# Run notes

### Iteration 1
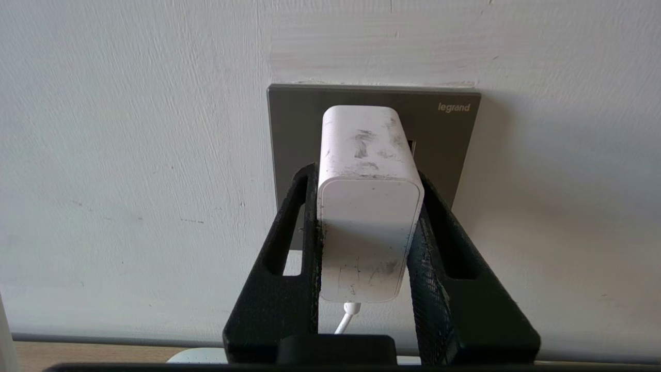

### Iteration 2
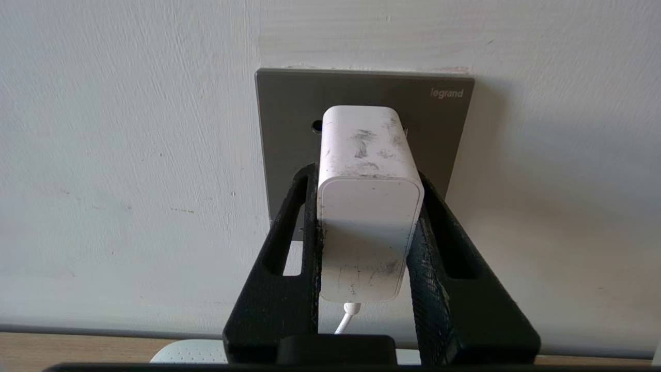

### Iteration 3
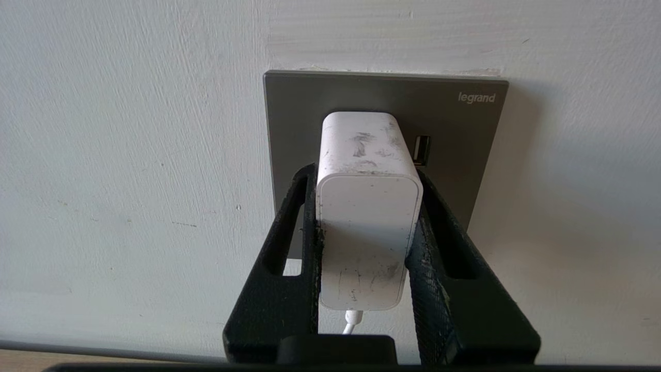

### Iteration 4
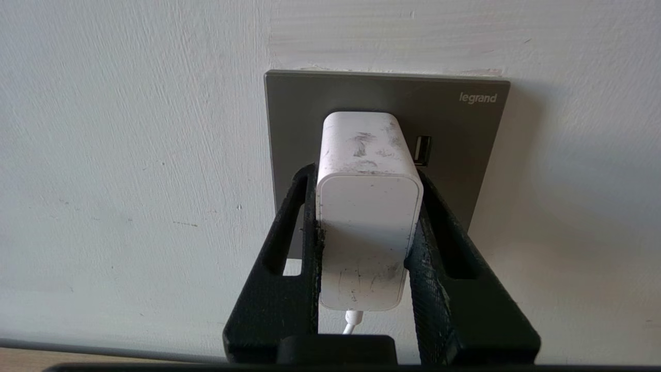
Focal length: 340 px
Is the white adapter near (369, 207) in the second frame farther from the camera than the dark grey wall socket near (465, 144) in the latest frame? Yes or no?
no
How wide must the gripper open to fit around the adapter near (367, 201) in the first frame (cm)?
3.0 cm
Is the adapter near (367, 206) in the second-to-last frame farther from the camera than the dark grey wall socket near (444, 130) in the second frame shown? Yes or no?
no
